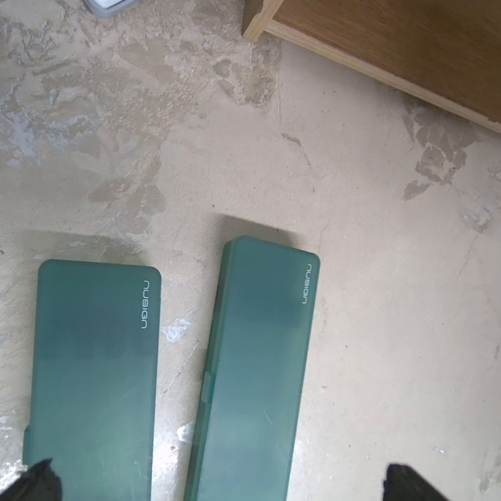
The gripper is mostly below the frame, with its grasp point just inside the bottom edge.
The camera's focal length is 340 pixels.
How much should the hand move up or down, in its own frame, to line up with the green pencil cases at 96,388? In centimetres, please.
4.6 down
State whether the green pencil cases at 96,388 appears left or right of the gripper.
left
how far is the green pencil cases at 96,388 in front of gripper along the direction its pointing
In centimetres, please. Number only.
8.6
